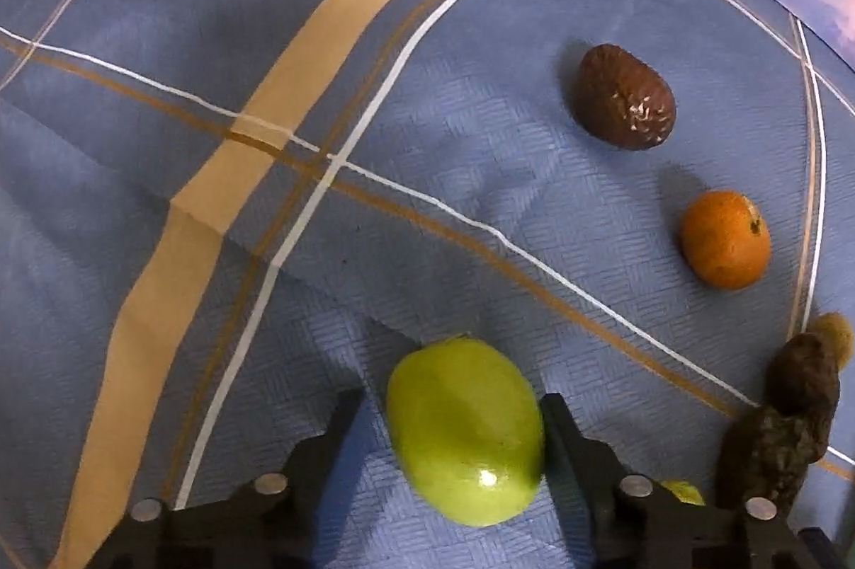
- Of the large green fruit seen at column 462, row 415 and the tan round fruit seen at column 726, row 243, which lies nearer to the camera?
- the large green fruit
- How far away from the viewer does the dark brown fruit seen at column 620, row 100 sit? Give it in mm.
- 129 mm
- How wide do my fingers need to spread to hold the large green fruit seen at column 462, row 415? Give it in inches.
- 1.5 in
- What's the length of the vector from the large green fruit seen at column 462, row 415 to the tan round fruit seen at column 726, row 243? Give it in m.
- 0.101 m
